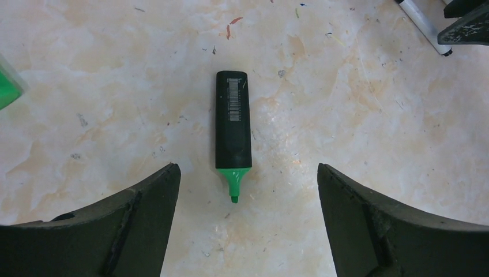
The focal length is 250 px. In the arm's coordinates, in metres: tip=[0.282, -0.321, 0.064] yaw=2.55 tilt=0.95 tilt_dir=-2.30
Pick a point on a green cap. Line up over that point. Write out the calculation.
Green cap: pixel (233, 174)
Where the gripper would land: (239, 168)
Offset right in the picture ≈ -0.004 m
Offset up in the picture ≈ -0.004 m
Picture right, in the arm's axes = (cos(yaw), sin(yaw)) = (cos(2.55), sin(2.55)) = (-0.830, 0.558)
Picture up, in the arm's axes = (-sin(yaw), cos(yaw)) = (-0.558, -0.830)
Move = offset right · picture right + offset up · picture up = -0.004 · (-0.830, 0.558) + (-0.004) · (-0.558, -0.830) = (0.006, 0.001) m
New position = tip + move = (0.282, -0.321) + (0.006, 0.001) = (0.288, -0.320) m
Length of the move = √(0.006² + 0.001²) = 0.006 m
Lined up before moving (within 0.02 m)? 0.006 < 0.02, so yes
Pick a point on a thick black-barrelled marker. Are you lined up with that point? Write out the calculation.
Thick black-barrelled marker: pixel (233, 129)
Where the gripper would land: (239, 168)
Offset right in the picture ≈ -0.005 m
Offset up in the picture ≈ 0.028 m
Picture right, in the arm's axes = (cos(yaw), sin(yaw)) = (cos(2.55), sin(2.55)) = (-0.830, 0.558)
Picture up, in the arm's axes = (-sin(yaw), cos(yaw)) = (-0.558, -0.830)
Move = offset right · picture right + offset up · picture up = -0.005 · (-0.830, 0.558) + 0.028 · (-0.558, -0.830) = (-0.011, -0.026) m
New position = tip + move = (0.282, -0.321) + (-0.011, -0.026) = (0.271, -0.347) m
Length of the move = √((-0.011)² + (-0.026)²) = 0.028 m
Lined up (within 0.02 m)? 0.028 ≥ 0.02, so no
